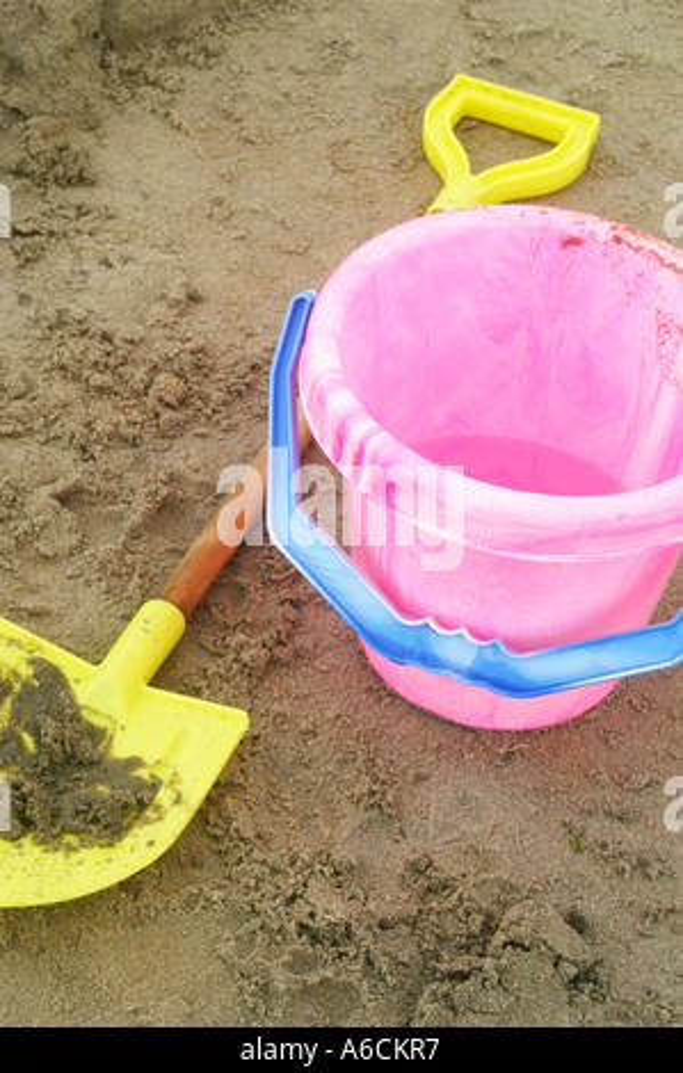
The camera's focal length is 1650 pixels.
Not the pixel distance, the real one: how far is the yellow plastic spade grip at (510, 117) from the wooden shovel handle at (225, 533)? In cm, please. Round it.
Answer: 35 cm
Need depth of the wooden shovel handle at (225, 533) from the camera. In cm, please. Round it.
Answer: 72 cm
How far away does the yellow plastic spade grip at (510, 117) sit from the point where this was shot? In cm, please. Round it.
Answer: 93 cm
